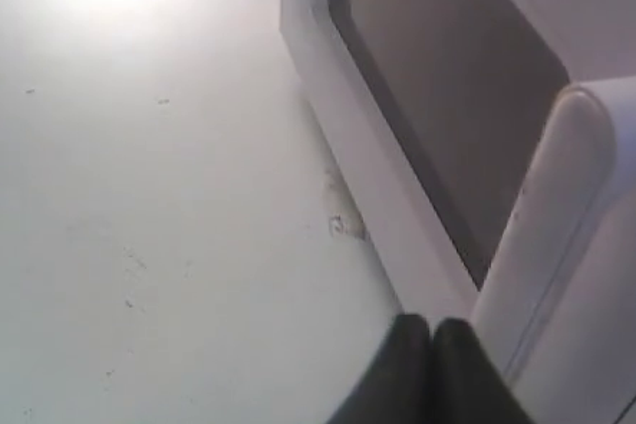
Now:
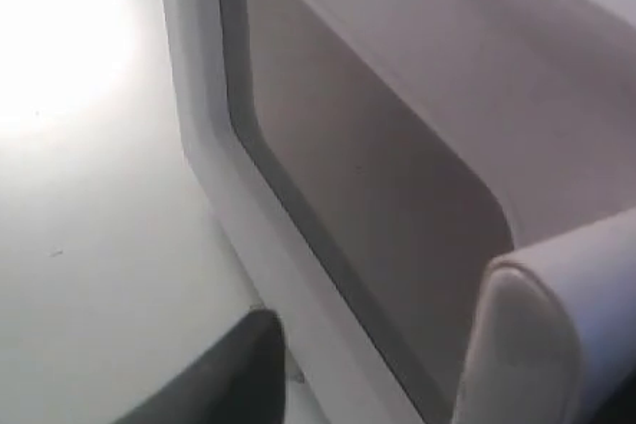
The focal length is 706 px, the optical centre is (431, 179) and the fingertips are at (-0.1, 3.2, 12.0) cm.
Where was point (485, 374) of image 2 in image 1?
[548, 166]
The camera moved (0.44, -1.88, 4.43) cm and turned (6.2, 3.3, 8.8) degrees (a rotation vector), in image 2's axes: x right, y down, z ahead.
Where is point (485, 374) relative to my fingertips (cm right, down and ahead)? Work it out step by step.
Match in image 1: (548, 166)
Lens distortion: small
Corrected for the turn = (548, 166) rotated by (-6.2, -3.3, -8.8) degrees = (509, 228)
Parallax in y = 228 − 374 = -146 px
Pixels from centre = 228 − 179 = 49 px
Depth = (focal length × move down − pixels from centre × move ahead) ÷ parallax = (706 × (-1.88) − 49 × 4.43) ÷ (-146) = (-1327.28 − 217.07) ÷ (-146) = -1544.35 ÷ (-146) = 10.6 cm
Right of the camera = (x − centre x) × depth ÷ focal length = (485 − 431) × 10.6 ÷ 706 = 0.8 cm
Down from the camera = (y − centre y) × depth ÷ focal length = (374 − 179) × 10.6 ÷ 706 = 2.9 cm
From the fingertips = (right, down, depth) − fingertips = (0.8, 2.9, 10.6) − (-0.1, 3.2, 12.0) = (0.9, -0.3, -1.4) cm
Between the fingers? yes
